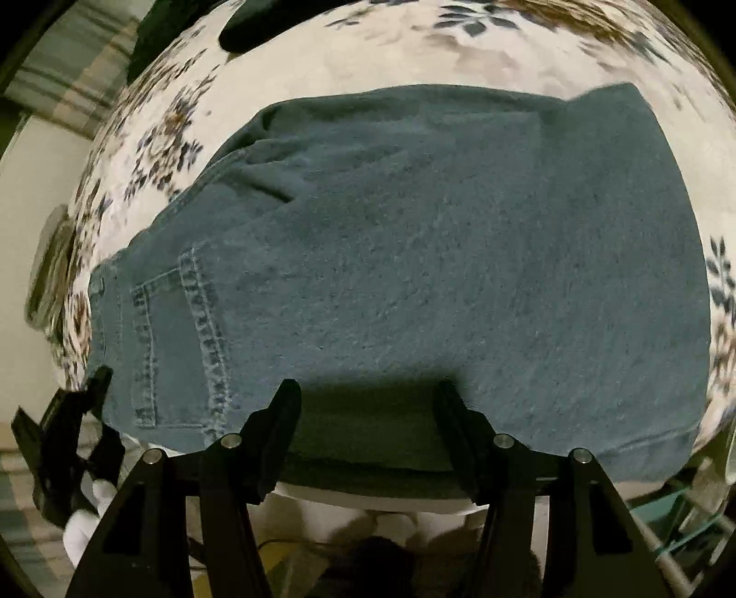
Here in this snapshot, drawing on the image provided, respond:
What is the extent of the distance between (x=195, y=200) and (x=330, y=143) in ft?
0.342

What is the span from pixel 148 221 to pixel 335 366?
0.263 metres

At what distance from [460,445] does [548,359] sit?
0.196 feet

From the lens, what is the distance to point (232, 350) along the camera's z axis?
0.521ft

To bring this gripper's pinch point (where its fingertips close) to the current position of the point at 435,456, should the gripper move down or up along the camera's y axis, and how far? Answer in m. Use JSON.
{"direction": "down", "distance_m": 0.030}

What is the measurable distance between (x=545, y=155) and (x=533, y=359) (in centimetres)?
10.4

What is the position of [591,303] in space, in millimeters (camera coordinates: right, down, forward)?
(104, -4, 100)

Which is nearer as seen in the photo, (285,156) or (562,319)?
(562,319)

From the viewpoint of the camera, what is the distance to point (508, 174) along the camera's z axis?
0.377 ft

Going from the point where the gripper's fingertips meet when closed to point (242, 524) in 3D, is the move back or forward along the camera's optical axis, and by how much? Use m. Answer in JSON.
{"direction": "back", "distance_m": 0.083}

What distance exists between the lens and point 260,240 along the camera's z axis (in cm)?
15.4

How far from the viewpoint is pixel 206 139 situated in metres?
0.204

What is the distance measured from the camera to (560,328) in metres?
0.105

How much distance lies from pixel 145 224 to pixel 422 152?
0.285m

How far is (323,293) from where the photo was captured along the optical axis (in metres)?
0.144

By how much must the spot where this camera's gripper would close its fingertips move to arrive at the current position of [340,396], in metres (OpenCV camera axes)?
(-0.014, 0.005, 0.006)

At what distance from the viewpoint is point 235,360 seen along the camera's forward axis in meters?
0.157

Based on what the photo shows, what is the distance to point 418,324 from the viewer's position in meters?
0.127

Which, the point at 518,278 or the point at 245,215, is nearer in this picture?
the point at 518,278

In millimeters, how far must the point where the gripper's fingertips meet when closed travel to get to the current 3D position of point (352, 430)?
23

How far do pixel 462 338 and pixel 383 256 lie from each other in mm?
53

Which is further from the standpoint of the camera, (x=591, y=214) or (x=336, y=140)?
(x=336, y=140)

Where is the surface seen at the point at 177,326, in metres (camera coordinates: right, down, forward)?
(-0.139, 0.011, 0.176)

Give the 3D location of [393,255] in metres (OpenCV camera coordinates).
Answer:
(0.013, -0.027, 0.133)

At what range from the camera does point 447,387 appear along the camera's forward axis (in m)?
0.110
